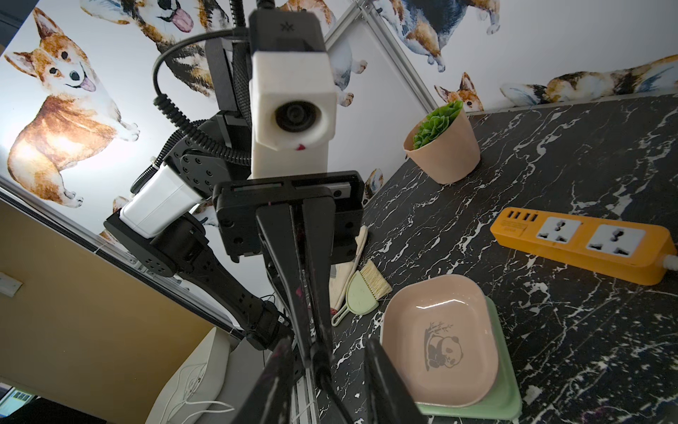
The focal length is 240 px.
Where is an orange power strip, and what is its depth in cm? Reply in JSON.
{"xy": [556, 231], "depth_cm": 29.7}
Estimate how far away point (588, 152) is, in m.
0.360
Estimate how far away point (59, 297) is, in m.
0.858
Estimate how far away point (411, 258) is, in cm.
49.5
